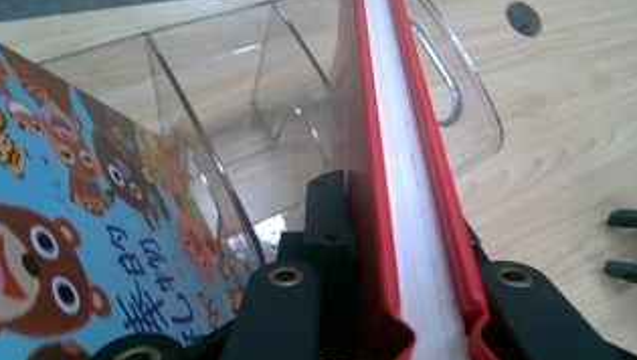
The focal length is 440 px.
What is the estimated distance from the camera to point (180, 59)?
277mm

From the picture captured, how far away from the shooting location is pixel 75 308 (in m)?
0.136

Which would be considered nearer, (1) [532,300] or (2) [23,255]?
(1) [532,300]

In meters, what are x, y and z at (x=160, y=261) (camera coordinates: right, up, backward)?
(-0.077, -0.040, -0.215)

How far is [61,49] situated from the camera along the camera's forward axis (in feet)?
1.200

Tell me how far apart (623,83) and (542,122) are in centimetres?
15.1

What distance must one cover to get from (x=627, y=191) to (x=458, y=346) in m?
0.520

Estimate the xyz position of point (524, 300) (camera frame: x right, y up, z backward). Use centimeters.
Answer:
(3.4, -2.0, -6.9)

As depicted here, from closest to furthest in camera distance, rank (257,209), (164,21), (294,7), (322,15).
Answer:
(294,7) → (322,15) → (257,209) → (164,21)

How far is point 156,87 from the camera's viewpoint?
0.284m

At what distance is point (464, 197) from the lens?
0.412 m

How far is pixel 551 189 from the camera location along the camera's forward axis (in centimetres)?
44.3

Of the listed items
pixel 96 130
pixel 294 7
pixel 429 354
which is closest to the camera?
pixel 429 354

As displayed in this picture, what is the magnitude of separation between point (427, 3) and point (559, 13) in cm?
36.1

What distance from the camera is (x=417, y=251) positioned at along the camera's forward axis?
72 mm

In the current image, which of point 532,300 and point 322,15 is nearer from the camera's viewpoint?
point 532,300

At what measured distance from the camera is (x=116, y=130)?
9.87 inches

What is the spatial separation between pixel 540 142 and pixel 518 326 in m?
0.454

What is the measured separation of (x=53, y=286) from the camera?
0.132 meters

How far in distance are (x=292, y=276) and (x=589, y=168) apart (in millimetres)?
489

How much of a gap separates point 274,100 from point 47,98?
219 millimetres

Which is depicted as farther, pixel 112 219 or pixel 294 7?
pixel 294 7

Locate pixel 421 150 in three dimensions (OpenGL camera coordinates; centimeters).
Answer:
(2.1, 0.6, -8.8)
